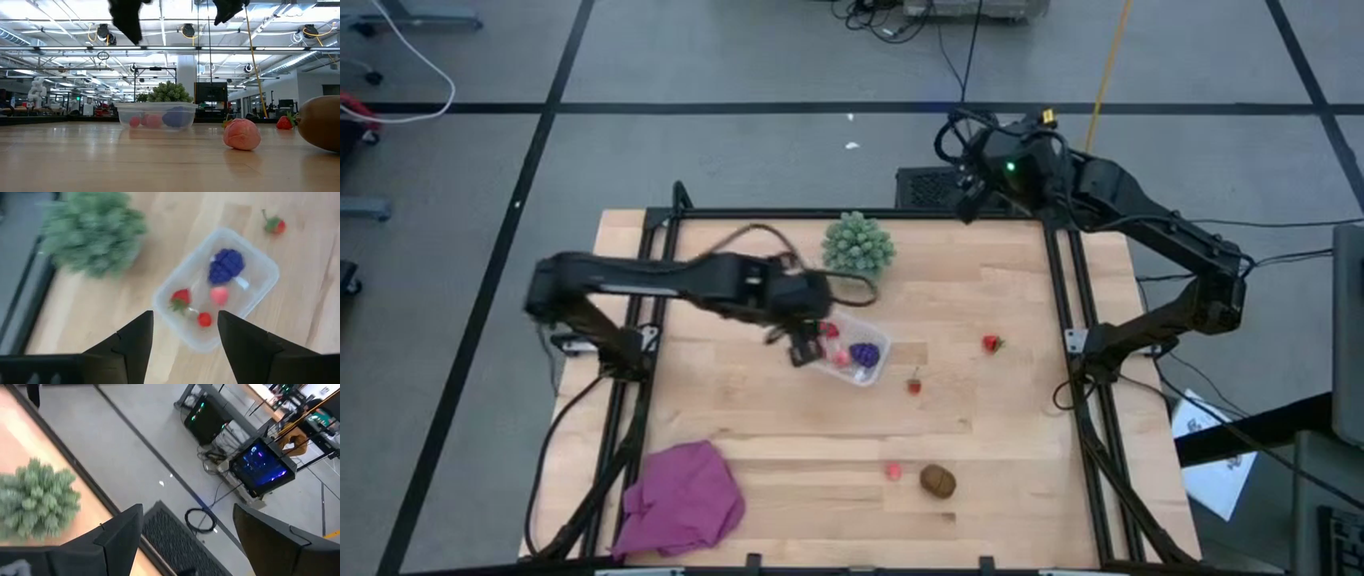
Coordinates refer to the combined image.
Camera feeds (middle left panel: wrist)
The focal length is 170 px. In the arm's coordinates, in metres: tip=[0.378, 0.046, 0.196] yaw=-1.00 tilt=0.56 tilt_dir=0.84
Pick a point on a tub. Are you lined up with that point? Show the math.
Tub: at (218, 288)
Going straight down, the gripper lands at: (196, 321)
Error right in the image: about 0.037 m
Error up in the image: about 0.052 m
Image right, in the arm's axes = (cos(yaw), sin(yaw)) = (cos(-1.00), sin(-1.00)) = (0.540, -0.841)
Image up, in the arm's axes = (-sin(yaw), cos(yaw)) = (0.841, 0.540)
Move = error right * image right + error up * image up = 0.037 * (0.540, -0.841) + 0.052 * (0.841, 0.540) = (0.064, -0.003) m
Goal = tip + move = (0.378, 0.046) + (0.064, -0.003) = (0.442, 0.043) m
Distance to move = sqrt(0.064^2 + (-0.003)^2) = 0.064 m
Lined up (within 0.02 m)? 0.064 >= 0.02, so no
